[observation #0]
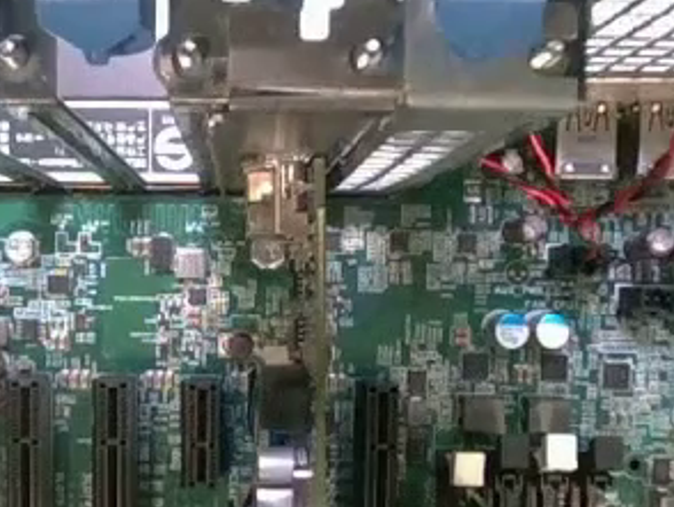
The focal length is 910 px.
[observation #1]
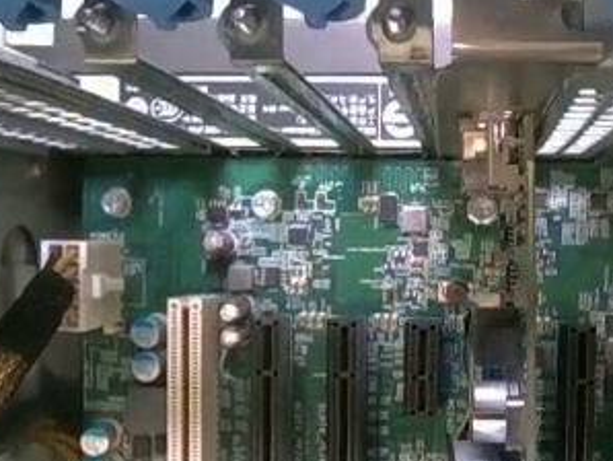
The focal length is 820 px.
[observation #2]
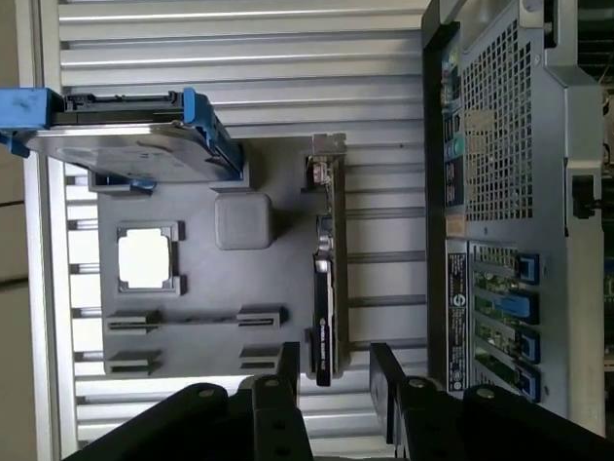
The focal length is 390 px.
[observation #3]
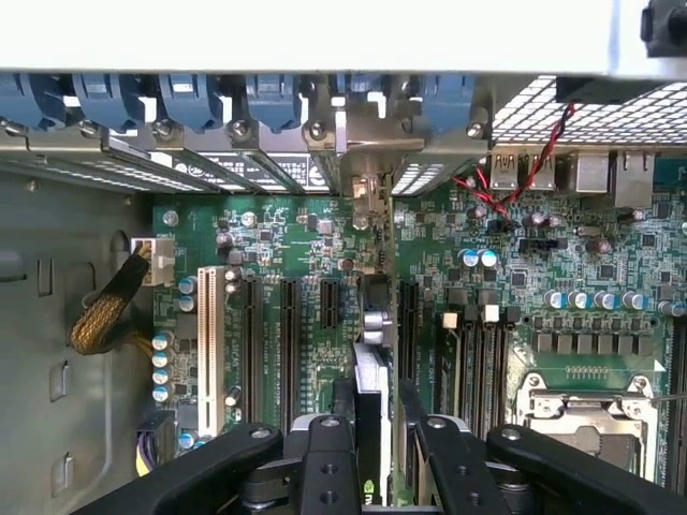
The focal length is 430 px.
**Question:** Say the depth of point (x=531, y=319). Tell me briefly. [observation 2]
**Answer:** About 0.195 metres.

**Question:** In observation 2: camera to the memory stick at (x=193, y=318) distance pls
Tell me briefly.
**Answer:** Close to 0.338 metres.

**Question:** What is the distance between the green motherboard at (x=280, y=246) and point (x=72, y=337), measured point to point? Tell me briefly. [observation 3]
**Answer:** The distance is about 0.100 metres.

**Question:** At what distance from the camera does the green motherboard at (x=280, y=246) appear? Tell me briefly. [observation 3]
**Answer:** It's about 0.221 metres away.

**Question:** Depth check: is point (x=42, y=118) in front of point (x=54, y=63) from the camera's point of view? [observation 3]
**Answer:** no

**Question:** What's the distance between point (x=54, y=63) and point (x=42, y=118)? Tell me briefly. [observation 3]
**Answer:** 0.040 metres or so.

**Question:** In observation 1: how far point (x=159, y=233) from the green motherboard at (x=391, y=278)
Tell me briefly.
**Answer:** Close to 0.064 metres.

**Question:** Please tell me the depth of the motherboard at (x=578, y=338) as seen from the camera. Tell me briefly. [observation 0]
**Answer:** It's roughly 0.220 metres from the lens.

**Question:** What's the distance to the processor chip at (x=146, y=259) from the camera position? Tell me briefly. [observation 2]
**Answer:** Close to 0.322 metres.

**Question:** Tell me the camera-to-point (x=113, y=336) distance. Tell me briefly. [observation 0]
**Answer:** 0.208 metres from the camera.

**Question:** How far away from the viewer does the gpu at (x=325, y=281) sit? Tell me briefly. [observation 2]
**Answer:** 0.263 metres.

